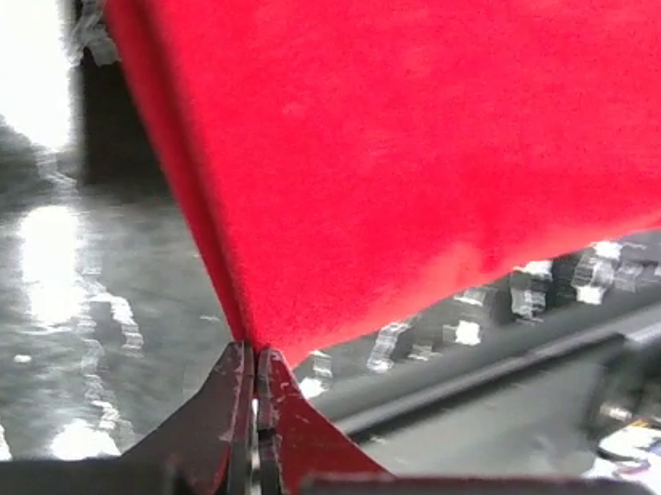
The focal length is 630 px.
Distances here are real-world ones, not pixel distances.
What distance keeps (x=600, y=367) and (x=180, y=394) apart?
30.9 centimetres

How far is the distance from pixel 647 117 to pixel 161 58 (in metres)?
0.20

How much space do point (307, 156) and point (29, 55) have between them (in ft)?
0.27

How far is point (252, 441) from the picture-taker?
0.09 m

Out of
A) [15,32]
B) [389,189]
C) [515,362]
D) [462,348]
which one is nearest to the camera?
[15,32]

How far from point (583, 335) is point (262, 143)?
0.995 ft

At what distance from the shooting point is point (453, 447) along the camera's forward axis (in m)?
0.36

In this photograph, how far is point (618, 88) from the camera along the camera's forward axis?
0.869 ft

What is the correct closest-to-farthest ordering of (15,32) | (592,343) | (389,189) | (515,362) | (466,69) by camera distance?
(15,32) < (389,189) < (466,69) < (515,362) < (592,343)

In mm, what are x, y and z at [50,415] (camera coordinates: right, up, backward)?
(-97, -59, -206)

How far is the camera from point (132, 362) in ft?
0.71

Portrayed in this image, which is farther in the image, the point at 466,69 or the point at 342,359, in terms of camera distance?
the point at 342,359

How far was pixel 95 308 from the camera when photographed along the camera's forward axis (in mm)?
202

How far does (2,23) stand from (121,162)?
5.0cm

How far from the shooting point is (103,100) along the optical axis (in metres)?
0.18

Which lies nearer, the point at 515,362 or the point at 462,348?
the point at 462,348

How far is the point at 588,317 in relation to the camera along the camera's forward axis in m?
0.40

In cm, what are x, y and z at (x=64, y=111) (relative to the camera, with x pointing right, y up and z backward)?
(-7.6, 3.9, -17.5)

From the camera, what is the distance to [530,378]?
1.274ft

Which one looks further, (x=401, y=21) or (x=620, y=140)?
(x=620, y=140)

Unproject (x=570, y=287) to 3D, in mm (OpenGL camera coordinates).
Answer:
(138, -24, -377)

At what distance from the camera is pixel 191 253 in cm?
21.7

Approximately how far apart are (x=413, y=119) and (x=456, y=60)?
29mm
